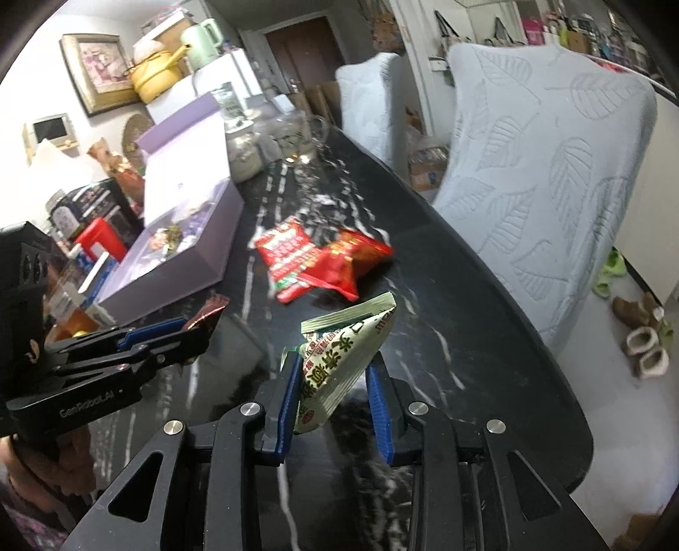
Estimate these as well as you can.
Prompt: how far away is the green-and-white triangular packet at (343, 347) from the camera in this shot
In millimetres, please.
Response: About 101 millimetres.

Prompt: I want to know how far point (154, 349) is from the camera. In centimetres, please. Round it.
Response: Estimated at 13 centimetres.

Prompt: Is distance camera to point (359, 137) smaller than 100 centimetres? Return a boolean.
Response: True

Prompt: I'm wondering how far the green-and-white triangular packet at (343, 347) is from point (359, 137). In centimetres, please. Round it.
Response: Best guess: 81 centimetres.

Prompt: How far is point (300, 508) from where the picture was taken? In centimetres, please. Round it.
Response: Roughly 11 centimetres.

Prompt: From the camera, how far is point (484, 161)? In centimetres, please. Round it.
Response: Somewhere near 39 centimetres.

